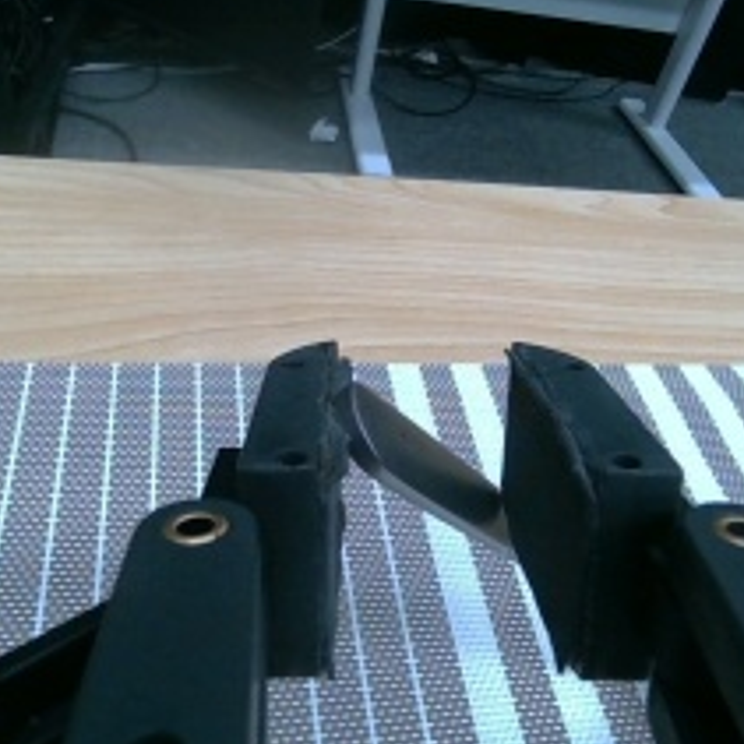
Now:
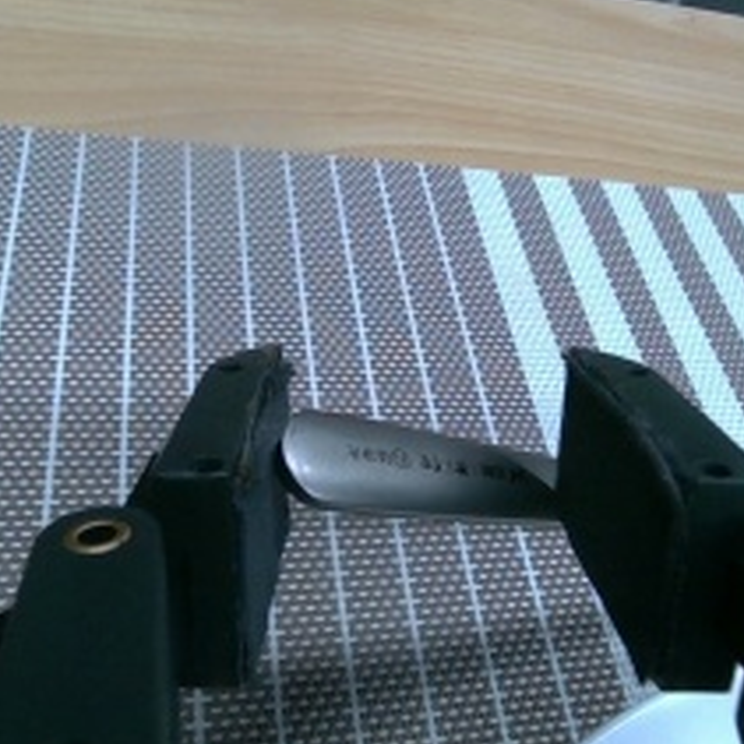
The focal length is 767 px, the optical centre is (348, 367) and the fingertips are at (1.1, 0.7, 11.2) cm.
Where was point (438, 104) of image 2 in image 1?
[372, 307]
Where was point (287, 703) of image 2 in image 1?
out of view
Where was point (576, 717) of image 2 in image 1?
out of view
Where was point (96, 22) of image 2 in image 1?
[89, 264]
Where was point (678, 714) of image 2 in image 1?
out of view
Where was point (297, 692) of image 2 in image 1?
out of view
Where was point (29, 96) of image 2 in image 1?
[33, 334]
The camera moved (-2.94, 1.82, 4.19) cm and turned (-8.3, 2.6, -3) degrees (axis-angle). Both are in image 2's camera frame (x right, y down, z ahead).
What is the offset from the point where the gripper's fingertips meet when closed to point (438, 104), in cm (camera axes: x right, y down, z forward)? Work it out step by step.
Same point in image 1: (372, 307)
Lens distortion: small
Without the rotation = (372, 307) rotated by (8.3, -2.6, 3) degrees = (343, 194)
Shift in x = 343 − 438 = -95 px
Pixels from centre = 343 − 348 = -5 px
Depth = (focal length × move right − pixels from centre × move ahead) / shift = (767 × (-2.94) − (-5) × 4.19) / (-95) = (-2254.98 − (-20.95)) / (-95) = -2234.03 / (-95) = 23.5 cm
Right of the camera = (x − centre x) × depth / focal length = (438 − 348) × 23.5 / 767 = 2.8 cm
Down from the camera = (y − centre y) × depth / focal length = (104 − 367) × 23.5 / 767 = -8.1 cm
From the fingertips = (right, down, depth) − fingertips = (2.8, -8.1, 23.5) − (1.1, 0.7, 11.2) = (1.7, -8.8, 12.3) cm
Between the fingers? no
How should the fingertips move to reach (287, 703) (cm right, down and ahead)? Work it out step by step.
Same point in image 1: out of view, so can't triangulate
Depth ≈ 12.5 cm
Right of the camera = (x − centre x) × depth / focal length = (287 − 348) × 12.5 / 767 = -1.0 cm
Down from the camera = (y − centre y) × depth / focal length = (703 − 367) × 12.5 / 767 = 5.5 cm
From the fingertips = (right, down, depth) − fingertips = (-1.0, 5.5, 12.5) − (1.1, 0.7, 11.2) = (-2.1, 4.8, 1.3) cm
Between the fingers? no
